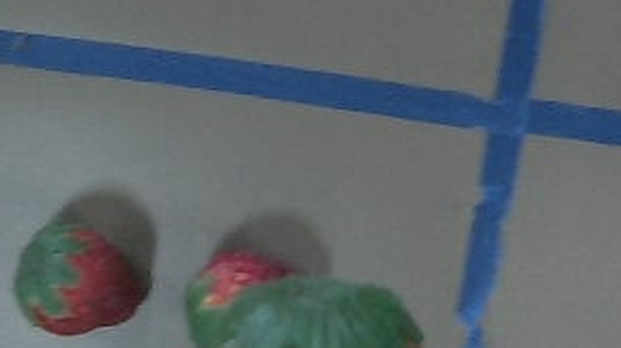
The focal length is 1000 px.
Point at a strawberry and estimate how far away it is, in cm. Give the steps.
Location: (74, 282)
Edges: (24, 250), (125, 318)
Apparent span = sqrt((125 - 24)^2 + (318 - 250)^2) = 122 px
Actual span: about 3.5 cm
Depth = focal length * actual span / apparent span = 1000 * 3.5 / 122 = 28.7 cm
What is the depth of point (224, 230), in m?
0.292
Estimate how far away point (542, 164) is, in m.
0.278
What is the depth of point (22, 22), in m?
0.285
